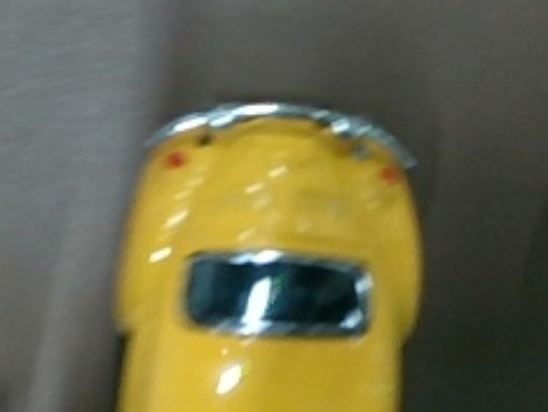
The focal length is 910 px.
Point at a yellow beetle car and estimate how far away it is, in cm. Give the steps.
Location: (265, 305)
Edges: (122, 368), (399, 391)
Apparent size = sqrt((399 - 122)^2 + (391 - 368)^2) = 278 px
Physical size ≈ 3.8 cm
Distance from the camera = focal length * physical size / apparent size = 910 * 3.8 / 278 = 12.4 cm
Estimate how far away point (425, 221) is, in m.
0.145
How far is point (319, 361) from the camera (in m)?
0.119
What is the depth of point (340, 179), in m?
0.125
